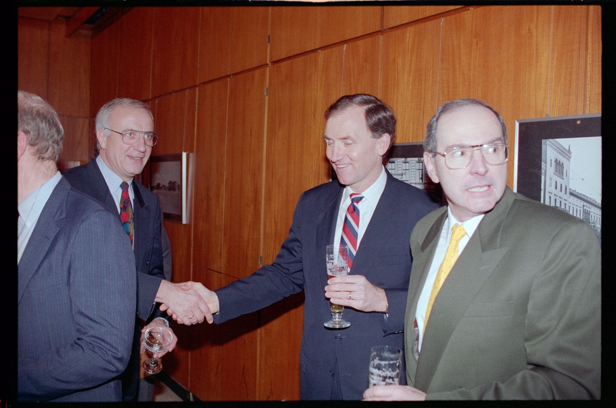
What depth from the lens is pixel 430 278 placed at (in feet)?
5.53

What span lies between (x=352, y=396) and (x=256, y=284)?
0.86 metres

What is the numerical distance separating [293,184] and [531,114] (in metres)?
1.86

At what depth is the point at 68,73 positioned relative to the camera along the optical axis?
5.64 meters

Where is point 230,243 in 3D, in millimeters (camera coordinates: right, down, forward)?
(-739, 372, 4156)

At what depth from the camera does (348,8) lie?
3.00 metres

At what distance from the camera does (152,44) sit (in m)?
4.84

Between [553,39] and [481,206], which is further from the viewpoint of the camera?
[553,39]

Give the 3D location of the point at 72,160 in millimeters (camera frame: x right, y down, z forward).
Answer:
(-3321, -611, 6176)

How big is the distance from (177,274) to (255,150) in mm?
1948

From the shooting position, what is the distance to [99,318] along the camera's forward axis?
5.10 feet

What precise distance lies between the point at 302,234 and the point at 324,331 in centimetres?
53

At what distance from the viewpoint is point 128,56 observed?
534 cm

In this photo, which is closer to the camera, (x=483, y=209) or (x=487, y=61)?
(x=483, y=209)

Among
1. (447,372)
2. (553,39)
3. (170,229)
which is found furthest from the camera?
(170,229)

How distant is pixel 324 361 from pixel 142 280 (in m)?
1.12

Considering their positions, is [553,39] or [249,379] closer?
[553,39]

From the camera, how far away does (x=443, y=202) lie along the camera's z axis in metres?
2.34

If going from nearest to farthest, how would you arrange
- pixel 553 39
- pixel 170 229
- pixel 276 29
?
1. pixel 553 39
2. pixel 276 29
3. pixel 170 229

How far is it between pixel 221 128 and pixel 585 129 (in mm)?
3036

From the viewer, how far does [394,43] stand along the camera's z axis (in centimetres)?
272

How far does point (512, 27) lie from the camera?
217 cm

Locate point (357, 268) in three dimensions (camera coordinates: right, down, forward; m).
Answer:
(0.24, 0.31, 2.12)
